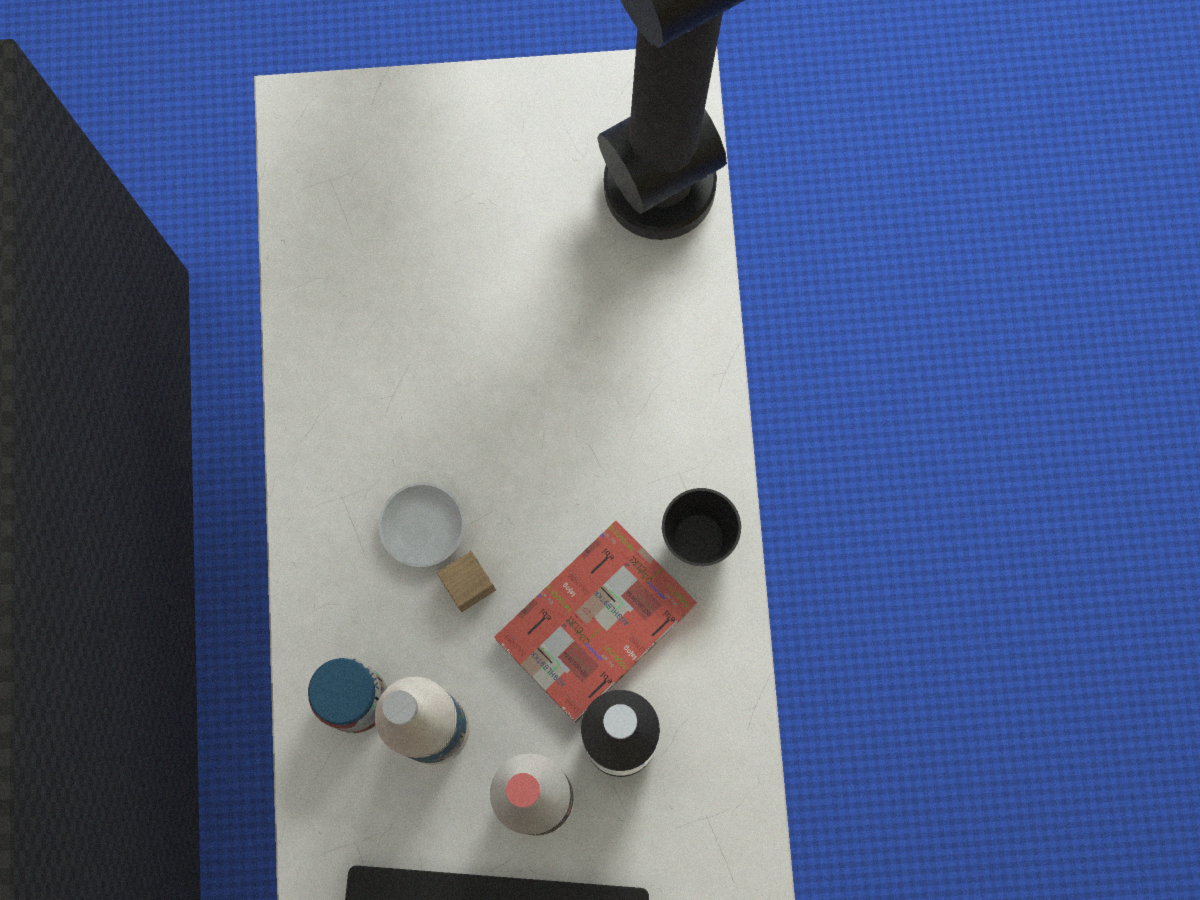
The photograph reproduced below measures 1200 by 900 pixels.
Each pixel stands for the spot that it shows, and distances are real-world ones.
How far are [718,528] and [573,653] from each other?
0.690ft

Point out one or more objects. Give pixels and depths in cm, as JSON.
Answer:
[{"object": "bottle", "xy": [531, 795], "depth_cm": 156.7}, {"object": "block", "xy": [466, 581], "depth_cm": 186.9}]

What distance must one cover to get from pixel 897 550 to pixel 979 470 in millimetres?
176

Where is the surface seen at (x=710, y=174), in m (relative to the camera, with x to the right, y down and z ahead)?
(0.120, -0.300, 1.918)

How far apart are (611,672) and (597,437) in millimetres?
263

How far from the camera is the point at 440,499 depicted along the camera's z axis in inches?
75.79

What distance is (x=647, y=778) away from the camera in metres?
1.86

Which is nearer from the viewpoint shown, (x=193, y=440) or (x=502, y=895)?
(x=502, y=895)

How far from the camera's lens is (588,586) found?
1886 millimetres

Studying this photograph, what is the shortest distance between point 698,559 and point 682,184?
405 mm

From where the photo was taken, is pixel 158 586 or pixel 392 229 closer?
pixel 392 229

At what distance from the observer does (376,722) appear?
66.66 inches

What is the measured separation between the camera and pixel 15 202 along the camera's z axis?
1.91 m

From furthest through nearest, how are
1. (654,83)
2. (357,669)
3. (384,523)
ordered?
(384,523), (357,669), (654,83)

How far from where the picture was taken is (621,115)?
2.03 m

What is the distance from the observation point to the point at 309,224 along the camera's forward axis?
6.584ft

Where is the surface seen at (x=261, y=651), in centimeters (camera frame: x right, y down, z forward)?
(-49.9, 29.7, 259.4)

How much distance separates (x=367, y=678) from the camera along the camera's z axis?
5.876ft
